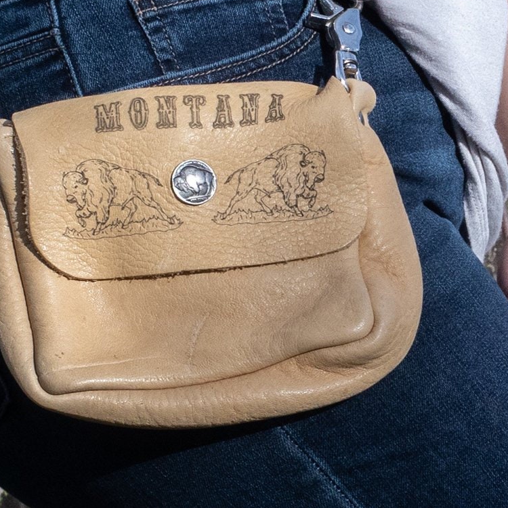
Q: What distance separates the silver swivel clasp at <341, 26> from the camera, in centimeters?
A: 94.1 centimeters
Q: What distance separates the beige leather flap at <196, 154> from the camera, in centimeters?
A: 90.6 centimeters
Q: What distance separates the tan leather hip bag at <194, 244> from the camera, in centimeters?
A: 90.5 centimeters
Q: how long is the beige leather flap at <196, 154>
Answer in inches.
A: 6.2 inches
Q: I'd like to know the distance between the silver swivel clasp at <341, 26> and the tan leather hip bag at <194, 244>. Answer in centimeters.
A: 13.0 centimeters
